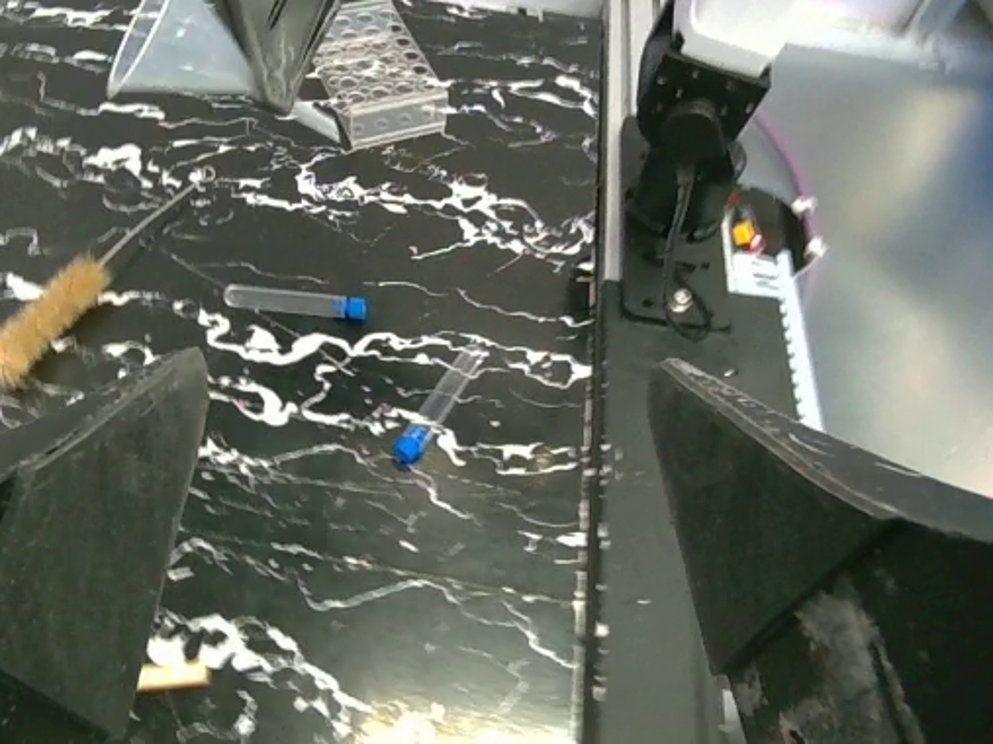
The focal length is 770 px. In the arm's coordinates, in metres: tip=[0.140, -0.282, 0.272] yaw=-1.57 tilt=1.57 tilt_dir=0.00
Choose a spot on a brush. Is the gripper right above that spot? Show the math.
Brush: pixel (28, 333)
Where the gripper would land: (394, 690)
Offset right in the image ≈ -0.219 m
Offset up in the image ≈ 0.175 m
Image right, in the arm's axes = (cos(yaw), sin(yaw)) = (cos(-1.57), sin(-1.57)) = (0.001, -1.000)
Image up, in the arm's axes = (-sin(yaw), cos(yaw)) = (1.000, 0.001)
Move = offset right × image right + offset up × image up = -0.219 × (0.001, -1.000) + 0.175 × (1.000, 0.001) = (0.175, 0.219) m
Goal = tip + move = (0.140, -0.282) + (0.175, 0.219) = (0.315, -0.063) m
Distance to move = √(0.175² + 0.219²) = 0.280 m
Lined up (within 0.02 m)? 0.280 ≥ 0.02, so no
